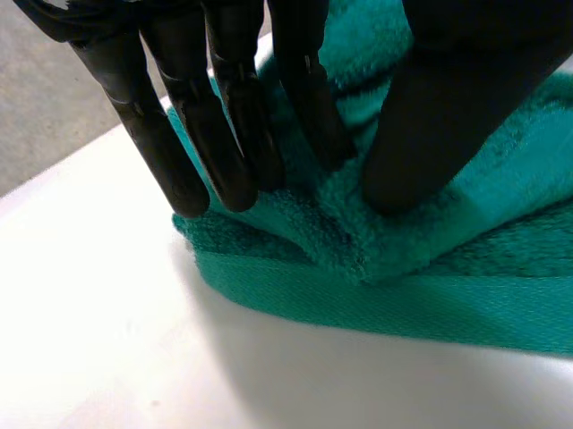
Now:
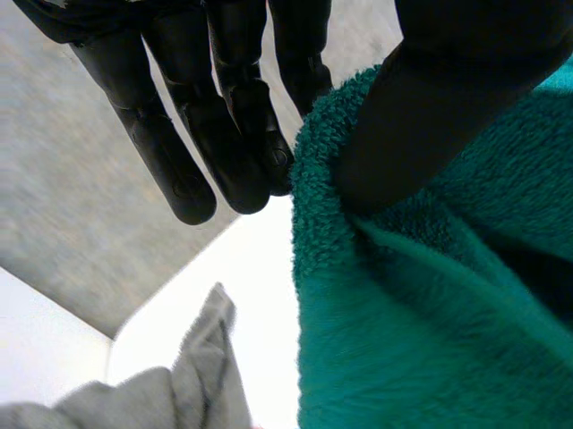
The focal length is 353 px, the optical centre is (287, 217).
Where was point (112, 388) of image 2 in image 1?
out of view
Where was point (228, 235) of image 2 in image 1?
[8, 197]
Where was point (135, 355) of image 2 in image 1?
out of view
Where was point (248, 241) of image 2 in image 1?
[18, 203]
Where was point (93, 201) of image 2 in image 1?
out of view
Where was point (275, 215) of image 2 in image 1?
[63, 174]
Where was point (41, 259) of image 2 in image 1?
out of view
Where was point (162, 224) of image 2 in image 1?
out of view
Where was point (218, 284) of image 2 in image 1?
out of view
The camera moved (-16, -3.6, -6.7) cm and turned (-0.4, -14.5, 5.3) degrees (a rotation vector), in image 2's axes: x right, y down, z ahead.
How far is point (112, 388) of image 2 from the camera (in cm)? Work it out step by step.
In image 1: out of view, so can't triangulate
Depth ~ 33.5 cm
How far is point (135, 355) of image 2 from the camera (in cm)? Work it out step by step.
In image 1: out of view, so can't triangulate
Depth ~ 54.6 cm
